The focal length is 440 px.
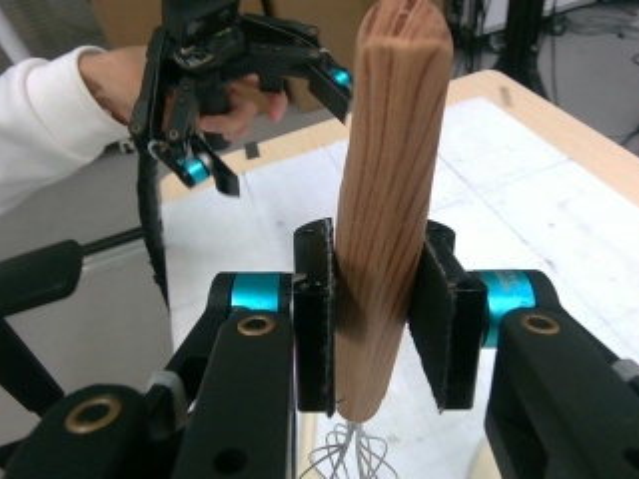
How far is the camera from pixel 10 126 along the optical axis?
1.136ft

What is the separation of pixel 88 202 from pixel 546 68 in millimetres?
2043

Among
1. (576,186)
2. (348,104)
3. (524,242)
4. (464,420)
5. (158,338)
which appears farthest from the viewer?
(158,338)

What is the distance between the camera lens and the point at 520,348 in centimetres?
6.2

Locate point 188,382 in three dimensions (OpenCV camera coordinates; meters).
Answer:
(-0.021, 0.023, 0.069)

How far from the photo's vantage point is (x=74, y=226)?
65.66 inches

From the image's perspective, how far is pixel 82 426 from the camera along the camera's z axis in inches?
2.00

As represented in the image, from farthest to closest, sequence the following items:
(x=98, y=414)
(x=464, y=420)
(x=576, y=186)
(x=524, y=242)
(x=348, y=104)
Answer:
1. (x=576, y=186)
2. (x=524, y=242)
3. (x=464, y=420)
4. (x=348, y=104)
5. (x=98, y=414)

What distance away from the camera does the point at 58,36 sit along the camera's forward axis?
7.568ft

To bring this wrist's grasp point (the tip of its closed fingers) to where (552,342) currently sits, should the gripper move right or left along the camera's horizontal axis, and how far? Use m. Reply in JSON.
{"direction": "right", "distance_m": 0.023}

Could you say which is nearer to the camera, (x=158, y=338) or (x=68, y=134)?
(x=68, y=134)

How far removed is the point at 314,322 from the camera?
0.077 meters

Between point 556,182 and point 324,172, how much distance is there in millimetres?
285

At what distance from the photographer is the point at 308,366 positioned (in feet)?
0.264

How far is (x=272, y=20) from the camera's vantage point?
0.300m

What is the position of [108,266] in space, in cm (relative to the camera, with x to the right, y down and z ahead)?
(-71.1, 9.1, 147.5)

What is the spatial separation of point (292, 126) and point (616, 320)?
1691mm

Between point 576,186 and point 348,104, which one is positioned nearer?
point 348,104

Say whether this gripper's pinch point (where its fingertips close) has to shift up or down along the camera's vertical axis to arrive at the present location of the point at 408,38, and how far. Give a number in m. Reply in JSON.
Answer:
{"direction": "up", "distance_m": 0.037}

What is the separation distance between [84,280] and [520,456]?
1620mm

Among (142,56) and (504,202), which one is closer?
(142,56)

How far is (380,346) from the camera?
0.336 ft

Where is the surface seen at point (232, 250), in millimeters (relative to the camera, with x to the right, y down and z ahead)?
(-102, 13, 514)

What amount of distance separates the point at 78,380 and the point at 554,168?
4.093 feet

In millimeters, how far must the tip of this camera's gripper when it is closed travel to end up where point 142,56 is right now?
272

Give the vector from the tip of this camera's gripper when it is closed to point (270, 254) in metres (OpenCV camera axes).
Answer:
(-0.066, 0.011, 0.387)

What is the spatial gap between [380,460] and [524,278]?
0.930ft
